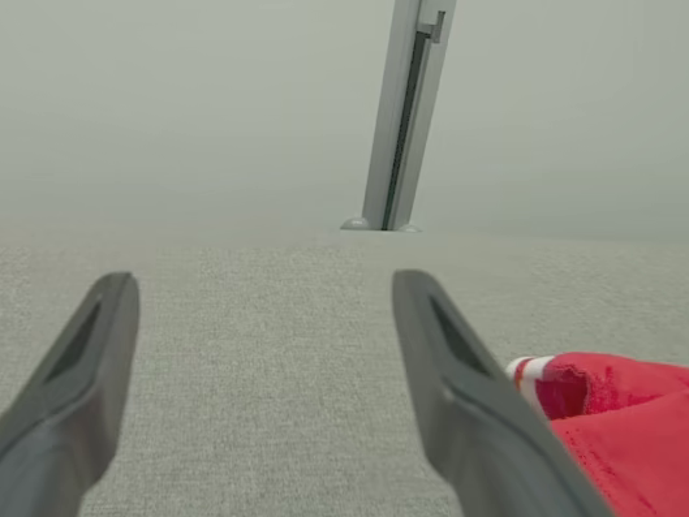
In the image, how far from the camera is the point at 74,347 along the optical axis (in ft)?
0.272

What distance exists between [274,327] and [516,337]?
0.136 metres

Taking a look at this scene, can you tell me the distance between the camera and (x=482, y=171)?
0.812 metres

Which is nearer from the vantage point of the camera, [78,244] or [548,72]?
[78,244]

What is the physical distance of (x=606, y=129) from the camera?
0.802 metres

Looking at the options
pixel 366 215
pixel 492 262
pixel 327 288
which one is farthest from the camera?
pixel 366 215

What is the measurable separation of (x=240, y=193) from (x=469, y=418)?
73.8cm

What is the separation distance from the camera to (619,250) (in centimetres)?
52.6

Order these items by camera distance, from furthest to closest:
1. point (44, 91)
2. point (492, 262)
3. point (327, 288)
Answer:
point (44, 91) → point (492, 262) → point (327, 288)

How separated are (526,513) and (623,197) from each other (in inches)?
33.89

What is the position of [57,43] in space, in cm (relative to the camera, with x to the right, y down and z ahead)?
(-32.0, -24.2, 67.9)

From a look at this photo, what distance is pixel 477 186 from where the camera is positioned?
0.822m

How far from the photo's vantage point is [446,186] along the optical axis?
0.818 metres

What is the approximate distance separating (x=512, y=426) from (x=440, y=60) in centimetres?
72.0

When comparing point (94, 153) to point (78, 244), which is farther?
point (94, 153)

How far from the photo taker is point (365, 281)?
413mm

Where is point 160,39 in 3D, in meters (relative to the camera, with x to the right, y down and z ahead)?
(-0.205, -0.247, 0.694)

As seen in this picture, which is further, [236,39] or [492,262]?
[236,39]

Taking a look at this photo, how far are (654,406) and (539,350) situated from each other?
97mm

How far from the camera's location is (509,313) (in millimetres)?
393

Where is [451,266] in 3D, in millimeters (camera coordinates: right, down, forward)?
(74, 6, 451)

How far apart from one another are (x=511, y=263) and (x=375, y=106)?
1.174 ft

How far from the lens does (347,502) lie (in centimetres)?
24.8
